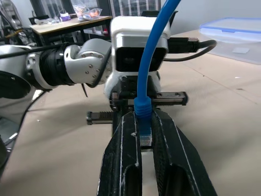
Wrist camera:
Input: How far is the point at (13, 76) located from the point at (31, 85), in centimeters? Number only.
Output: 3
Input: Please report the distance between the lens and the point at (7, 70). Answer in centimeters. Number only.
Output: 21
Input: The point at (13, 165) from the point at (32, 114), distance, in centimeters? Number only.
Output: 11
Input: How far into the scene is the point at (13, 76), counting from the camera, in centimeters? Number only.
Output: 22
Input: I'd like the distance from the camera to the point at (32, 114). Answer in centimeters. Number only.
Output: 31
